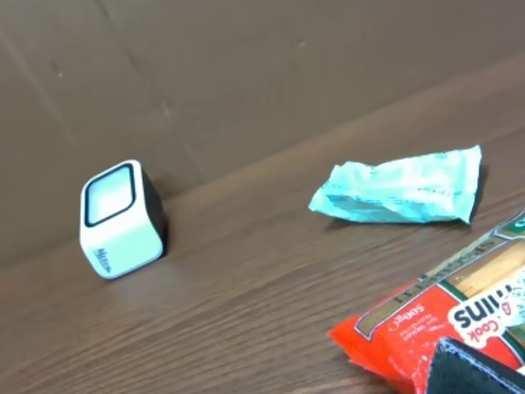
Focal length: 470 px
gripper advance to level with the crinkled green packet at pixel [416, 189]	10.9 inches.
left or right the crinkled green packet at pixel [416, 189]	Right.
